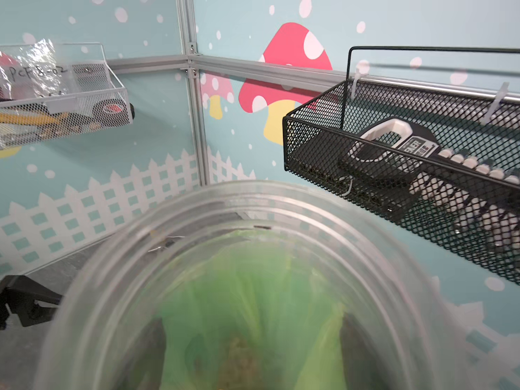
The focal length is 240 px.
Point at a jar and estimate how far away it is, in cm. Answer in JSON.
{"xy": [337, 353], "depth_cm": 6.9}
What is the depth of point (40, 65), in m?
0.479
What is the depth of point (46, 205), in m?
0.649
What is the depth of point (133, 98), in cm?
68.0
